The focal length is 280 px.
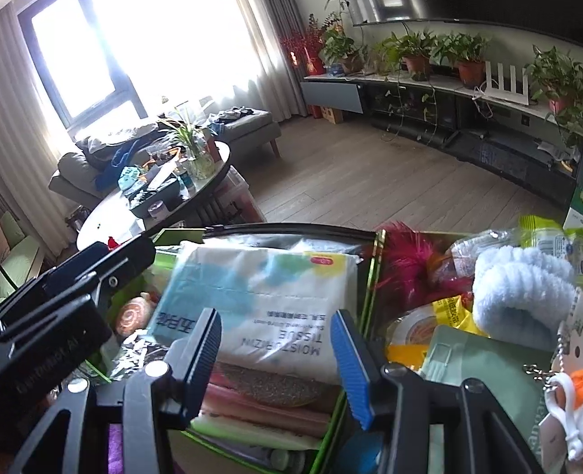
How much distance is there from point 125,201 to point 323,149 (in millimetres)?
1269

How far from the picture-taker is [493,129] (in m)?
1.055

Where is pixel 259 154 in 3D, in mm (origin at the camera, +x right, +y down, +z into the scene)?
(-228, -611, 1971)

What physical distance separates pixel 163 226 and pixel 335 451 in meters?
0.795

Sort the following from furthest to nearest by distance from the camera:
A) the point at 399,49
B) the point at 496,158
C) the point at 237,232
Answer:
the point at 399,49 → the point at 496,158 → the point at 237,232

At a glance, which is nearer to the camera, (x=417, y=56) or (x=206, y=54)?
(x=417, y=56)

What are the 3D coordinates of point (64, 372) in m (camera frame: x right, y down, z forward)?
(-0.080, 0.048, 0.065)

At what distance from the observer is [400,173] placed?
1326mm

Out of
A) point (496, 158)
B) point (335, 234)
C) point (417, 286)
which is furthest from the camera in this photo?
point (496, 158)

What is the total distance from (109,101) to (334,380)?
2.506m

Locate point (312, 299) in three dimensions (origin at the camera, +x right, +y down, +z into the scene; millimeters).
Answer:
(13, 39, 171)

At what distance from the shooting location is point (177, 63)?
183.8 cm

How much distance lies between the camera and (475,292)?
0.448 feet

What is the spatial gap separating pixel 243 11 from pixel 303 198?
1823 mm

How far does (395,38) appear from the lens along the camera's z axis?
107.2 centimetres

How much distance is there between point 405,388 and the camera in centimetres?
6.6

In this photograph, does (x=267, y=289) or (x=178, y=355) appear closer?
(x=178, y=355)

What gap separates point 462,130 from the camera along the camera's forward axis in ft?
3.744

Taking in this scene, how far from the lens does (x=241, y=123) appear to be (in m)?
1.603

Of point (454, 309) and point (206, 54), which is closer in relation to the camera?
point (454, 309)

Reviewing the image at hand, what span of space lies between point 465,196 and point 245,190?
95.9 centimetres

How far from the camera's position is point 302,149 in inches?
73.64

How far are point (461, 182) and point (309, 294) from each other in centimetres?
128.4
